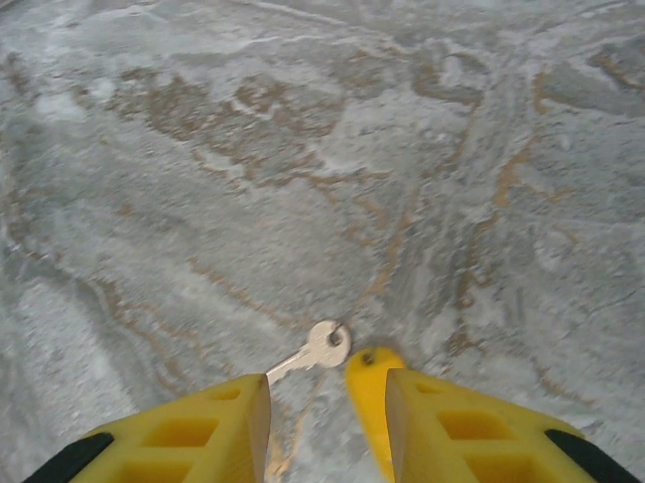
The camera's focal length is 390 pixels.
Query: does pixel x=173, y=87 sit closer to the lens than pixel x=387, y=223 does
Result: No
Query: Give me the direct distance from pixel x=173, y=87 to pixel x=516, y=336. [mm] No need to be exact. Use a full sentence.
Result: Pixel x=516, y=336 lies at a distance from pixel x=173, y=87 of about 174 millimeters.
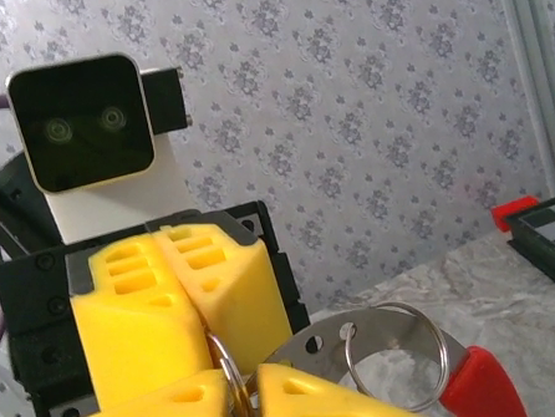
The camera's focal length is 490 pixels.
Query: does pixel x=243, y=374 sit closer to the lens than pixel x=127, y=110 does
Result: Yes
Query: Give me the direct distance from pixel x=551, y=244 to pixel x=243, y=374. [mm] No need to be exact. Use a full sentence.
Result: Pixel x=243, y=374 lies at a distance from pixel x=551, y=244 of about 605 millimeters.
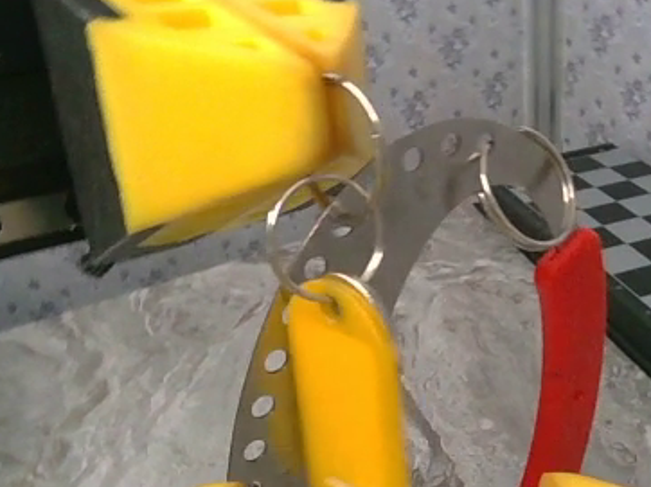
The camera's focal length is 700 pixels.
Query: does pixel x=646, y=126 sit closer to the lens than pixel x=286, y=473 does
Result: No
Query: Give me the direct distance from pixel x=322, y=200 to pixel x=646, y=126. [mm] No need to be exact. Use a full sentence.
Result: Pixel x=646, y=126 lies at a distance from pixel x=322, y=200 of about 760 millimeters.
